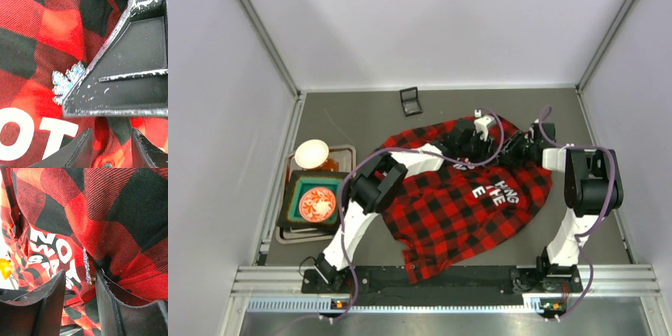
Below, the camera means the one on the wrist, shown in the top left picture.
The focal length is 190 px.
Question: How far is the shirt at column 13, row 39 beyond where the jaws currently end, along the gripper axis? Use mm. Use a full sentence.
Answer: Along where the gripper points, the separation between its tips and the shirt at column 13, row 39 is 48 millimeters.

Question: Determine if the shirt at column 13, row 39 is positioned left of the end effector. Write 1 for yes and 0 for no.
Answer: 1

